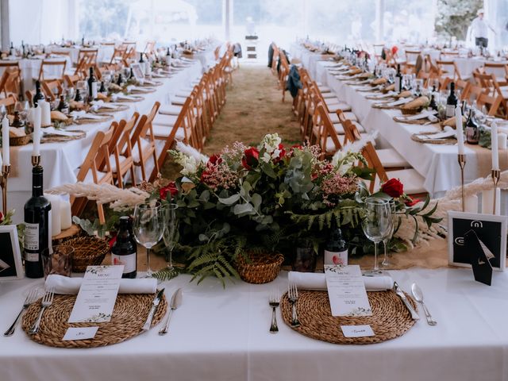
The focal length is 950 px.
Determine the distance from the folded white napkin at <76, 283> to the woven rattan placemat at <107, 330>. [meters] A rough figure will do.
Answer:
0.24 m
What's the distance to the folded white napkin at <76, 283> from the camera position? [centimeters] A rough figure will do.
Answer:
247 cm
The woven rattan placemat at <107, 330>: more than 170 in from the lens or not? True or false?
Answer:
false
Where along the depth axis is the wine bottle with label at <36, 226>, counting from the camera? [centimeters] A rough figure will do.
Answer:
254 cm
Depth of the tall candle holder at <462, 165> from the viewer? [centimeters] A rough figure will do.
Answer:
276 cm
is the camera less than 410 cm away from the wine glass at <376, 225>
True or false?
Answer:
true
